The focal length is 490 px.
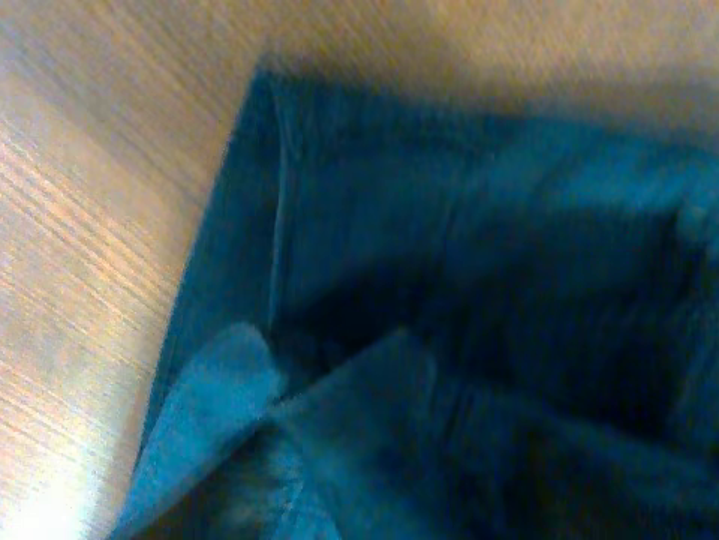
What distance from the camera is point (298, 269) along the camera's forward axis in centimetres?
11.7

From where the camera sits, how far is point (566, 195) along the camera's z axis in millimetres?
121

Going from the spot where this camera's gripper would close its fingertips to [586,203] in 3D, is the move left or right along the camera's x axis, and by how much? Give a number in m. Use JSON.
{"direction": "right", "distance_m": 0.052}

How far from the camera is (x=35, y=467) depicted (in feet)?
0.441

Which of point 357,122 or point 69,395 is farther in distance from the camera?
point 69,395

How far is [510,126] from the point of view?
0.115 metres

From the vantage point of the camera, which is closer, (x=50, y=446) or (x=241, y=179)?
(x=241, y=179)

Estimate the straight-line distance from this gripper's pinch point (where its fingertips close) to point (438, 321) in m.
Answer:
0.039

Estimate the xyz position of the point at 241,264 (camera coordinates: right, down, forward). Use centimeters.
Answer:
(-2.7, -0.1, 11.5)

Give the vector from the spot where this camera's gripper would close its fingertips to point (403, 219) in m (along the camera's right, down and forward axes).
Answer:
(0.003, -0.046, 0.021)

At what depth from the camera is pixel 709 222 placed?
0.430 ft

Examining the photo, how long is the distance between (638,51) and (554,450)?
0.113 meters

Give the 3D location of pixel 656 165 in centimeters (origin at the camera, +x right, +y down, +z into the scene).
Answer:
(8.0, -2.8, 12.3)

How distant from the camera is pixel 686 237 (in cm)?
13.1

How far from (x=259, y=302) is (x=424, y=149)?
5.3 centimetres

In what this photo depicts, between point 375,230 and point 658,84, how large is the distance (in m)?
0.093

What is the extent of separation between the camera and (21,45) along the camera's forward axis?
0.104 m

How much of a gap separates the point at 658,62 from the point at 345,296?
4.28 inches

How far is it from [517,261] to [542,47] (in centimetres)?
5.6

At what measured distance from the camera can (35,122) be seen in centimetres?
10.9

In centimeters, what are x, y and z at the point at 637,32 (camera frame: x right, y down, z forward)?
(7.5, -6.5, 12.5)

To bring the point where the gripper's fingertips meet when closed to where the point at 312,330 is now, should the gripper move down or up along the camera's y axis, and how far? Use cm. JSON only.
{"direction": "up", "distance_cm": 1.9}

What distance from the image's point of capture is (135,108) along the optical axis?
0.111 meters

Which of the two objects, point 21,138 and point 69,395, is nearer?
point 21,138

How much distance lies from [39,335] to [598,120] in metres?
0.148
